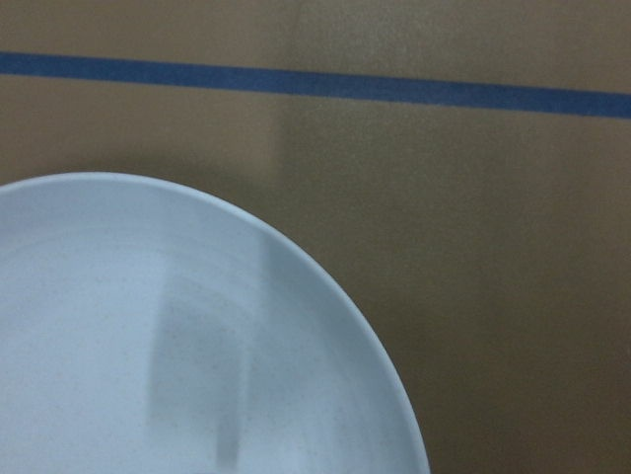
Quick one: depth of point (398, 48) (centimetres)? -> 18.7 centimetres.
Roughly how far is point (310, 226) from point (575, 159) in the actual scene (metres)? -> 0.107 metres.
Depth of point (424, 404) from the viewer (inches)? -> 6.7 inches.
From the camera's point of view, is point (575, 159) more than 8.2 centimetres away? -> Yes.
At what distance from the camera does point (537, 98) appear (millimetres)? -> 181 millimetres.
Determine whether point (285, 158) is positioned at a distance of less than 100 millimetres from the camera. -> No.
